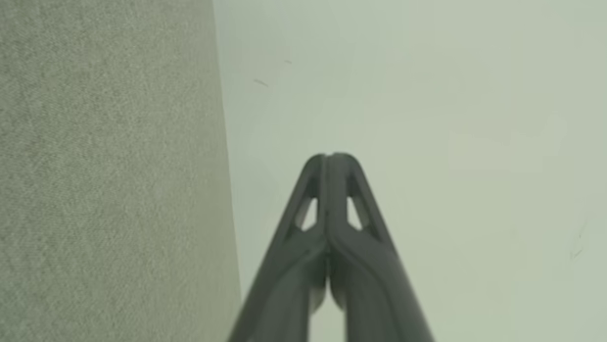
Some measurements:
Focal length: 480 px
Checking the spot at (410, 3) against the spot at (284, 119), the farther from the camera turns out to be the spot at (284, 119).
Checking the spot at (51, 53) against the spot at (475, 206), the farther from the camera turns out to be the spot at (475, 206).
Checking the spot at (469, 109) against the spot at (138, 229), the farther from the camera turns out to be the spot at (469, 109).
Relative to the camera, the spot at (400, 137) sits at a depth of 23.7 inches.
